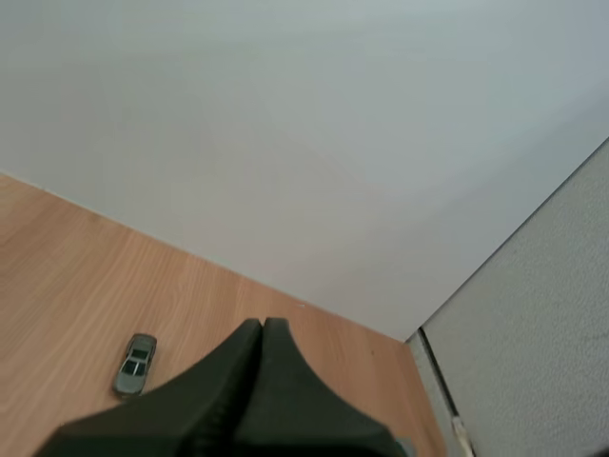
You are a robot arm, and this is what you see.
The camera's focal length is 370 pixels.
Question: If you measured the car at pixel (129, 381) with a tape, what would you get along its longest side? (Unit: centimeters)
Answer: 6.1 centimeters

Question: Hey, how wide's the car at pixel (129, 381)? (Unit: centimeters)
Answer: 2.3 centimeters

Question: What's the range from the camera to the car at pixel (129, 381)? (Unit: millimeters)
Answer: 335 millimeters

